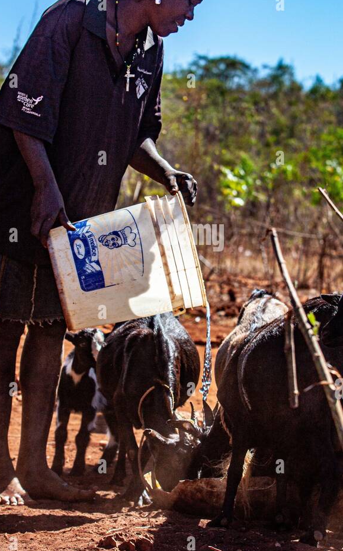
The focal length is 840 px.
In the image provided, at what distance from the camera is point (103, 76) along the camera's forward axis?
160 inches

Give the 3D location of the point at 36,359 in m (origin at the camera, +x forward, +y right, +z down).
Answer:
(4.29, -0.69, 0.43)

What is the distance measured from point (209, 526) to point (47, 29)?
100 inches

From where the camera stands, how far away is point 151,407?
520 centimetres

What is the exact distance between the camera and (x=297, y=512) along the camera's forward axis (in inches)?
172

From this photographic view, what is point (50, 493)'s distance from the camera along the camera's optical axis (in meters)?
4.46

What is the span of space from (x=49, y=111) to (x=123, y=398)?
2.17 metres

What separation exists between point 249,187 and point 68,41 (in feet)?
24.0

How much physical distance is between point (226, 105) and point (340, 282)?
20.5 feet

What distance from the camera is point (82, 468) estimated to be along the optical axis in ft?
19.2

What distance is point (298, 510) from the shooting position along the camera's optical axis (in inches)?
172

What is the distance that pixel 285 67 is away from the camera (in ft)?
88.5

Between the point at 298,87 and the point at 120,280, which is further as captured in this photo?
the point at 298,87

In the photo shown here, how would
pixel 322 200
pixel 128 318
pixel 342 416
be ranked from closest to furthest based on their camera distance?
pixel 342 416, pixel 128 318, pixel 322 200

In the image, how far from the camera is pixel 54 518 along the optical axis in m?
4.15

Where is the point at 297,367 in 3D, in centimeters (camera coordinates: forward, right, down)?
(430, 65, 47)

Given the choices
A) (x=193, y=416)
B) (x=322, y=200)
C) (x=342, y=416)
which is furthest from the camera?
(x=322, y=200)

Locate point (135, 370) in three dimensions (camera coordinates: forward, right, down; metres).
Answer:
(5.36, -0.23, 0.61)

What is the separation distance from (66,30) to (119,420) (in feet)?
8.57

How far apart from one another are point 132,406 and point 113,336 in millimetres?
604

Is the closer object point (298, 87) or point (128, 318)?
point (128, 318)

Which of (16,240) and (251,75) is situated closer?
(16,240)

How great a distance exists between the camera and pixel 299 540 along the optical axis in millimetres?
4025
